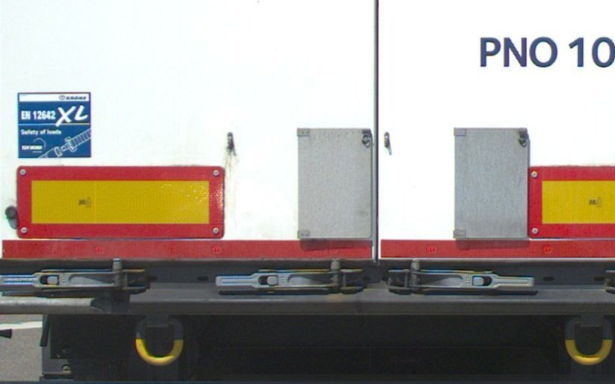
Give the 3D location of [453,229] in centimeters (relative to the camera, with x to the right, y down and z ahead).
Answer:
(42, 11, 731)

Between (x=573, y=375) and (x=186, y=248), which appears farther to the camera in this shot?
(x=573, y=375)

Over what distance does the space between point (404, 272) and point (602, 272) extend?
541 millimetres

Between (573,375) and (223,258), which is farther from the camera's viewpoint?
(573,375)

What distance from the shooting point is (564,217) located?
274 inches

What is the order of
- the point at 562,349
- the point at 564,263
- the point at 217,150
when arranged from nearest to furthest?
the point at 564,263 < the point at 217,150 < the point at 562,349

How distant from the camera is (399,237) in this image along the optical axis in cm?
732

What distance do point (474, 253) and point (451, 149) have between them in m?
0.50

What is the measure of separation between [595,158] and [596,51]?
0.31 m

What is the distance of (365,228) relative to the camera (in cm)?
720

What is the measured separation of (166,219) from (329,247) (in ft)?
1.81

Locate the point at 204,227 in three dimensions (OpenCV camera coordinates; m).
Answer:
(-0.28, 0.10, 6.98)

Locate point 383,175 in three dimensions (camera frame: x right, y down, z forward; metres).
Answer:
(0.22, -0.05, 7.20)

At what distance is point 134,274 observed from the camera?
7.10 meters

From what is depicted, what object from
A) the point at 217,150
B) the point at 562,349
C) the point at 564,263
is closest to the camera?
the point at 564,263

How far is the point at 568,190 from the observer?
23.0 ft

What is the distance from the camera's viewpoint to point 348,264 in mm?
6960

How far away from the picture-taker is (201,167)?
734 centimetres

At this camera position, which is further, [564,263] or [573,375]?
[573,375]

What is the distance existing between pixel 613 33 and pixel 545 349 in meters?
1.86

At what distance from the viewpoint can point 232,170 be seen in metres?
7.39

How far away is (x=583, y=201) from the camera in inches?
273

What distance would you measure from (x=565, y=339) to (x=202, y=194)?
2.34 m
